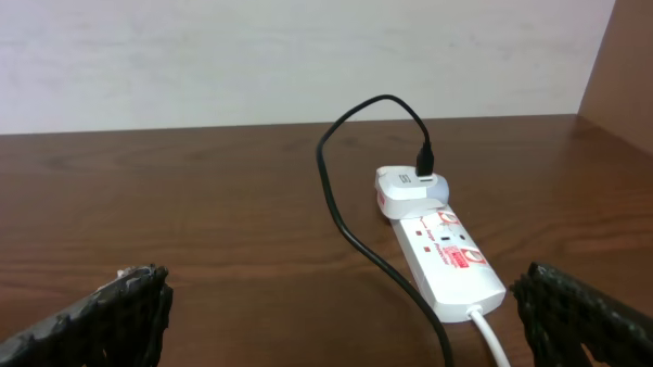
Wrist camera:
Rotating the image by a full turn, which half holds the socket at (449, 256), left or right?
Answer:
right
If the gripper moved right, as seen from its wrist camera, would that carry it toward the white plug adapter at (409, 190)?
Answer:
yes
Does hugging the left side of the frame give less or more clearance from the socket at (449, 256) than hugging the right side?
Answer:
more
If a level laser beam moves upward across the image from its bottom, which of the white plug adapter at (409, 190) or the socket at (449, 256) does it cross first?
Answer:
the socket
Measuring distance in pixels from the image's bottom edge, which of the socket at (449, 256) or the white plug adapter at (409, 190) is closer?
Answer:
the socket
